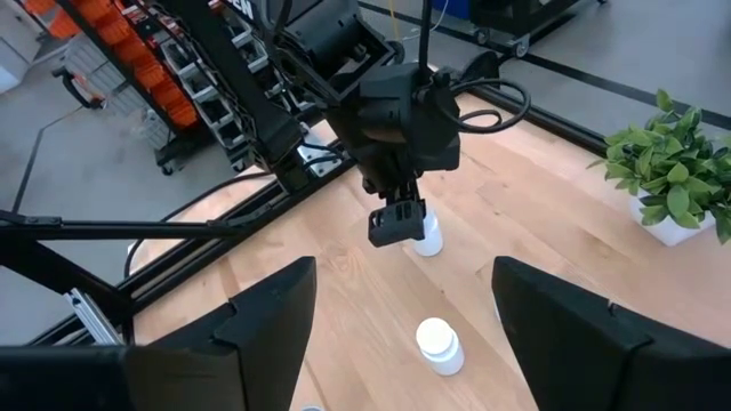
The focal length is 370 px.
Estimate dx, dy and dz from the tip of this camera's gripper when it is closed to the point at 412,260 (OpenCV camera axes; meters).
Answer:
(0.053, 0.055, 0.405)

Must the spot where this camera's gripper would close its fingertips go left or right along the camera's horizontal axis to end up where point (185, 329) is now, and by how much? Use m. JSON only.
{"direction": "left", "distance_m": 0.042}

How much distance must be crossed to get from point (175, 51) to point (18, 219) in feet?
5.769

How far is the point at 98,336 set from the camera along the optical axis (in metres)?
0.540

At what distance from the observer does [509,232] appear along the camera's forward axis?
493 millimetres

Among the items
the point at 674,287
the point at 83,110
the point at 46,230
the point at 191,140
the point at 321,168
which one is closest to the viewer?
the point at 674,287

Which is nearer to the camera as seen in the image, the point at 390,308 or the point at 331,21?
the point at 331,21

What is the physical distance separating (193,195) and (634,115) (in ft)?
7.838

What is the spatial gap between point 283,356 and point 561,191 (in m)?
0.517

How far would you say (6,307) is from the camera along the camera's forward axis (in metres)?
2.208

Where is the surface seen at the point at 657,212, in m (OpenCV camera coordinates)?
(0.272, 0.005, 0.344)

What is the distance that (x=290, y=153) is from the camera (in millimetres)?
612

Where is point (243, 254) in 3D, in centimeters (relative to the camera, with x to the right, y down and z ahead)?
(-21.1, 8.0, 63.2)

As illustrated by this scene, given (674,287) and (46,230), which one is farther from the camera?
(46,230)

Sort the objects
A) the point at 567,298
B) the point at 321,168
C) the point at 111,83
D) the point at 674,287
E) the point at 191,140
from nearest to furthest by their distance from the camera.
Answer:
the point at 567,298 → the point at 674,287 → the point at 321,168 → the point at 111,83 → the point at 191,140

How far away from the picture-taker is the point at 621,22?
209.7 centimetres

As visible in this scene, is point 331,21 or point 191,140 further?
point 191,140

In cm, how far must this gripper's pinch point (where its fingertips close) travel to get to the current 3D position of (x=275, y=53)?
27.3

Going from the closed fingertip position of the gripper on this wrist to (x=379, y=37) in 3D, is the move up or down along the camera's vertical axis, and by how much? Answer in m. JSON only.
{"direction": "up", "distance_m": 0.169}

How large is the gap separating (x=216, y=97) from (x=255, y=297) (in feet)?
7.729

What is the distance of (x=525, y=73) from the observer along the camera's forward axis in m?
2.084

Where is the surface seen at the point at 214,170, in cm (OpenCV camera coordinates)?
(-100.0, -24.1, 240.7)

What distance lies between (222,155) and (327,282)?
2.189 meters

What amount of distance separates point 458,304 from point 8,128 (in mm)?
6230

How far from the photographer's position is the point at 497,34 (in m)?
2.294

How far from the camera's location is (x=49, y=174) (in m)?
3.275

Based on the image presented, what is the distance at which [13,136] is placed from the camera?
432.2cm
